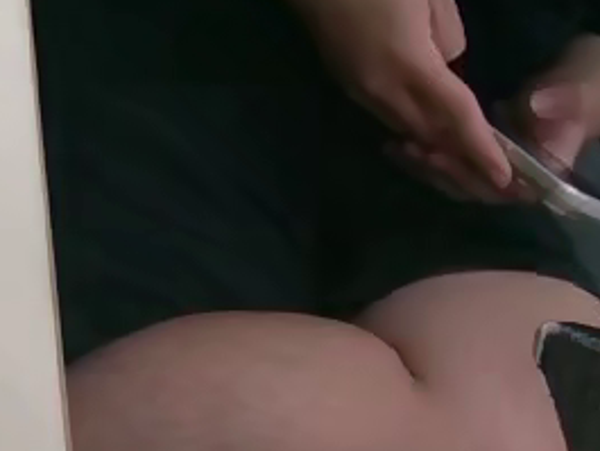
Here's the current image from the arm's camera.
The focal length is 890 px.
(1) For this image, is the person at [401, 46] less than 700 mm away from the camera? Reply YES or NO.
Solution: YES.
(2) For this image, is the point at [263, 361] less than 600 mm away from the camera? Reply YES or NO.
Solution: YES.
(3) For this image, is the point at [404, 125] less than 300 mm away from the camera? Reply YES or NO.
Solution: NO.
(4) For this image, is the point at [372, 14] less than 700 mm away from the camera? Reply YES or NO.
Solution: YES.
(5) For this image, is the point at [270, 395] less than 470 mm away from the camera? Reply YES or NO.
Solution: YES.
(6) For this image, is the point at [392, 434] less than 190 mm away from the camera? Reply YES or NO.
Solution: NO.
